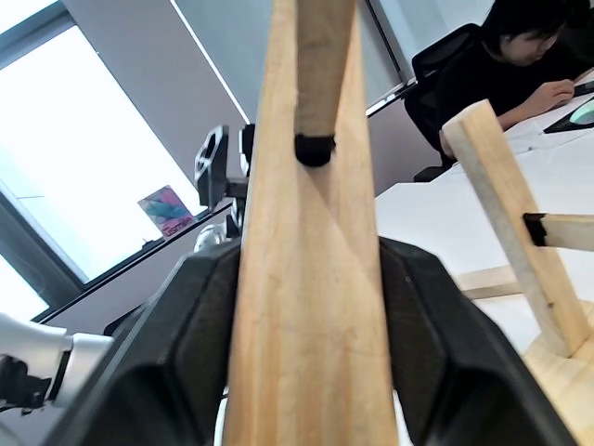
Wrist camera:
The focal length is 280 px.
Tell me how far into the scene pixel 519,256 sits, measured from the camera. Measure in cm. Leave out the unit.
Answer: 22.1
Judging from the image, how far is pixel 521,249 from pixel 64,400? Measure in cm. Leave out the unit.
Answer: 45.2
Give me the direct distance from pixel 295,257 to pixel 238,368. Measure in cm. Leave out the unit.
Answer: 3.1
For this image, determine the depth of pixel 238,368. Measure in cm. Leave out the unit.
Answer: 7.0
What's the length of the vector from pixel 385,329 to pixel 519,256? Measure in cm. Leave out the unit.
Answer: 21.1
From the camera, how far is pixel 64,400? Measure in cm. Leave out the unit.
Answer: 29.1
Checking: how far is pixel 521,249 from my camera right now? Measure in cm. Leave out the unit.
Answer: 21.6
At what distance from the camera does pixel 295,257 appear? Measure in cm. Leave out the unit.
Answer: 7.7
